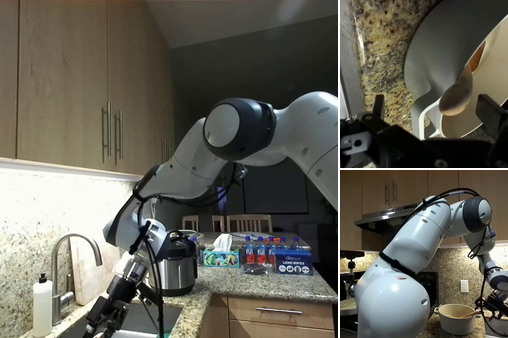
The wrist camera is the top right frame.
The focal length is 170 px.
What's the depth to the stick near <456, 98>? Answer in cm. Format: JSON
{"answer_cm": 20.7}

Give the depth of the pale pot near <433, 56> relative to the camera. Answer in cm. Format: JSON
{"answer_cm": 21.9}

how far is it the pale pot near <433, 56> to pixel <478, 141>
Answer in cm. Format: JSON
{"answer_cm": 13.8}

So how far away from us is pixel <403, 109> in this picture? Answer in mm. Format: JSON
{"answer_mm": 352}

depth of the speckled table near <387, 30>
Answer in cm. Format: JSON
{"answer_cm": 22.7}

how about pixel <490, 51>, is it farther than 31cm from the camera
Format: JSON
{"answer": true}

